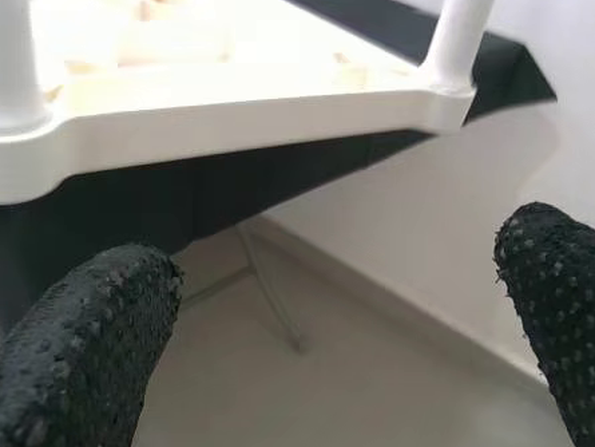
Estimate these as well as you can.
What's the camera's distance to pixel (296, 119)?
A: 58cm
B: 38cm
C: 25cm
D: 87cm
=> B
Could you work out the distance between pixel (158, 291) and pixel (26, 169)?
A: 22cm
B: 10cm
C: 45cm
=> A
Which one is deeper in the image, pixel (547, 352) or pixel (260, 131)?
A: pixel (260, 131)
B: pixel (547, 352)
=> A
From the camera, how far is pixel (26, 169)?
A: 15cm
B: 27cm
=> B
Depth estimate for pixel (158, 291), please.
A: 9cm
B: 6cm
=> A
